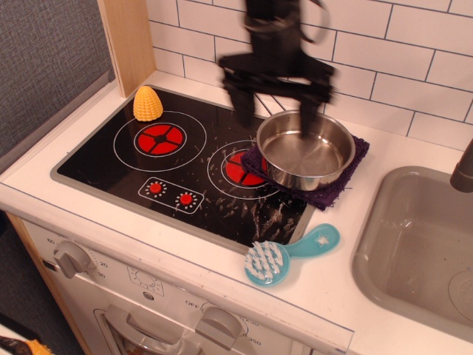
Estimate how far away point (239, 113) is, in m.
0.41
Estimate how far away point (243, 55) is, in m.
0.39
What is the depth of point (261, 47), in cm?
35.1
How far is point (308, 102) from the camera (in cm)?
37.0
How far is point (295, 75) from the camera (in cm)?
36.2
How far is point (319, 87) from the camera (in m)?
0.37
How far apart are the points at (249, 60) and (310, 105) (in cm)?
6.5
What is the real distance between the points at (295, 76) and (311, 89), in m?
0.02
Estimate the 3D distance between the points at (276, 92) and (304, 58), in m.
0.04
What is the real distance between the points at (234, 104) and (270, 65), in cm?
5.9
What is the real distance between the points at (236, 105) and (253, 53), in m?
0.06
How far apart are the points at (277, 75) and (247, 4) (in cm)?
6.2
